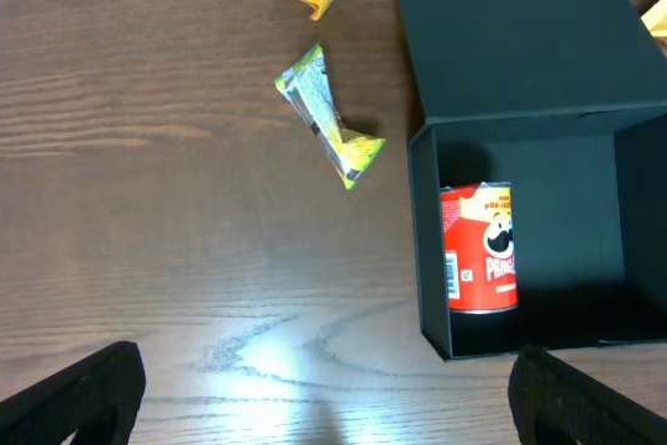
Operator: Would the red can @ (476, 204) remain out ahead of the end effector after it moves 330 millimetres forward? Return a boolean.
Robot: false
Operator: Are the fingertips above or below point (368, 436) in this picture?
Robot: The fingertips appear above point (368, 436) in the picture.
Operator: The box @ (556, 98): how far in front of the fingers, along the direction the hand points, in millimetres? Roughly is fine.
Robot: Looks like 239 millimetres.
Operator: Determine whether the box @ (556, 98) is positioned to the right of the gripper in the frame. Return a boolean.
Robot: true
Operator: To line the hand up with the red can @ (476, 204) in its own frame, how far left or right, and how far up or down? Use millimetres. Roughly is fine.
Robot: Move the gripper 119 millimetres right and 53 millimetres down.
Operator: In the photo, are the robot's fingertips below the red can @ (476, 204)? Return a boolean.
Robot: True.
